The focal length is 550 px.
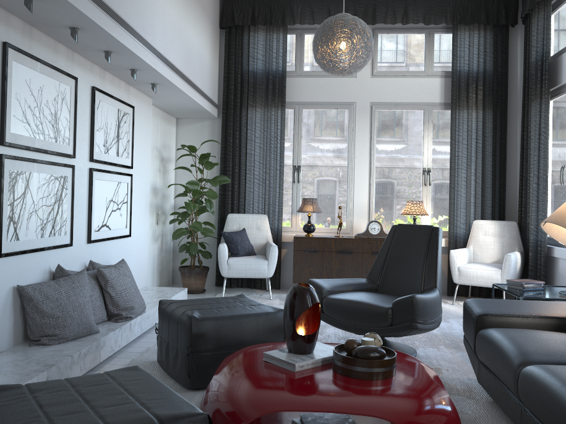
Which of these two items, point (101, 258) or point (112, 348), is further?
point (101, 258)

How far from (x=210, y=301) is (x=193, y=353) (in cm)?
45

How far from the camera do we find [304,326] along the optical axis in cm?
234

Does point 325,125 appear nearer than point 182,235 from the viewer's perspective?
No

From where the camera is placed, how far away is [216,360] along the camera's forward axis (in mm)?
2779

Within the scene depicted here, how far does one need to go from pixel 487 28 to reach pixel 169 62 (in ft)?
11.6

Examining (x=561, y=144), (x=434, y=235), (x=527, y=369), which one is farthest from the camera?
(x=561, y=144)

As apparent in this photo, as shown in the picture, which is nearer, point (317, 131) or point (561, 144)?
point (561, 144)

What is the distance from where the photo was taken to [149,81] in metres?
4.33

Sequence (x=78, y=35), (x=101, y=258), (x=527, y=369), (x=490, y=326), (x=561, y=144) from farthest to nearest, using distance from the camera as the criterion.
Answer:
1. (x=561, y=144)
2. (x=101, y=258)
3. (x=78, y=35)
4. (x=490, y=326)
5. (x=527, y=369)

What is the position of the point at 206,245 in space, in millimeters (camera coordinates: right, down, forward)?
(-868, 380, 6201)

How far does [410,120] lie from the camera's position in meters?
6.02

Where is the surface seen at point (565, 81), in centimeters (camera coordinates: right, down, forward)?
(251, -117, 489)

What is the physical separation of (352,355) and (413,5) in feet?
15.7

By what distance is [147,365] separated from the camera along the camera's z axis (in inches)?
122

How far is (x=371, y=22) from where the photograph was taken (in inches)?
231

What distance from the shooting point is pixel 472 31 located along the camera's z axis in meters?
5.80

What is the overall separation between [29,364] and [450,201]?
14.7 ft

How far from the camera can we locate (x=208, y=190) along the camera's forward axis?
5.60 metres

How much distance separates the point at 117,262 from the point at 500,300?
2525 mm

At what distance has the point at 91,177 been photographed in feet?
12.3

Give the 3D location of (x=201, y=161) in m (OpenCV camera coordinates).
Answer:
(-0.83, -0.52, 5.57)

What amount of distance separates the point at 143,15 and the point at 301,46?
2765mm
